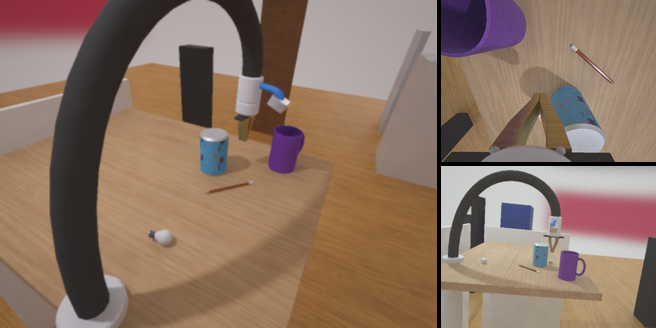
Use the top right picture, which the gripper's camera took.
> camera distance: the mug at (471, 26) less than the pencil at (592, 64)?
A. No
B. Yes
B. Yes
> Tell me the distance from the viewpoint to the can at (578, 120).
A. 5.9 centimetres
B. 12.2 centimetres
B. 12.2 centimetres
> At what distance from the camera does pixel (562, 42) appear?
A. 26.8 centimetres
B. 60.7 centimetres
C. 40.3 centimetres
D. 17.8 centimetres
D. 17.8 centimetres
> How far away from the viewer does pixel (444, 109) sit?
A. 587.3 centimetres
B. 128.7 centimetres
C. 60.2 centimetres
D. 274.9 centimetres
B. 128.7 centimetres
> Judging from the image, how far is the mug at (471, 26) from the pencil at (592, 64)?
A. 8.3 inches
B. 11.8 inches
A. 8.3 inches
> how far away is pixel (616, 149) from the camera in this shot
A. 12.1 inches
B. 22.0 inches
A. 12.1 inches
